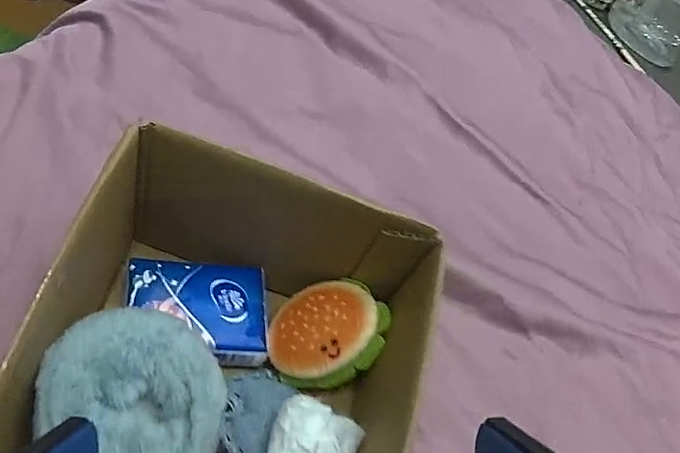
### Please check if the burger plush located at (328,333)'s width goes beyond 11 cm. Answer yes or no.
no

### Which is closer: the bed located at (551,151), the fluffy blue plush located at (126,388)?
the fluffy blue plush

### What is the distance between the cardboard box located at (415,355) and the bed, measured point to point?
31.1 cm

### How far away from the viewer does the cardboard box sit?
25.8 cm

